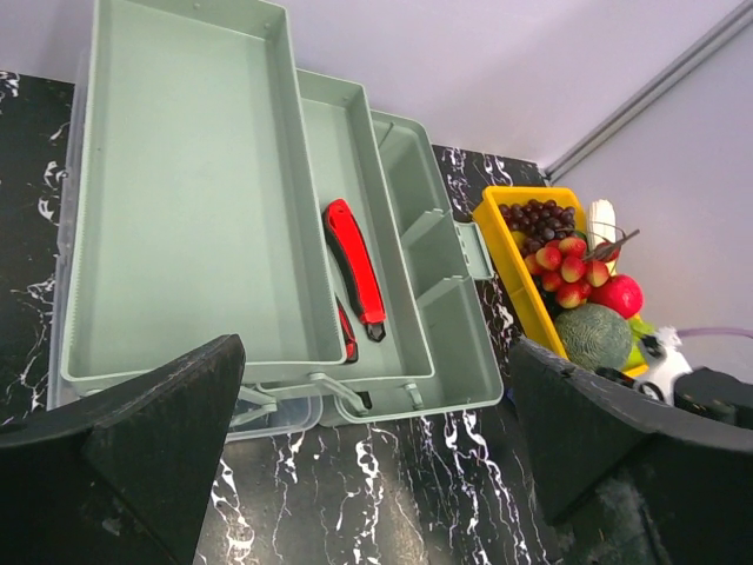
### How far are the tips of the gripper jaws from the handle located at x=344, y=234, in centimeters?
About 34.6 cm.

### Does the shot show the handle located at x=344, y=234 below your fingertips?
No.

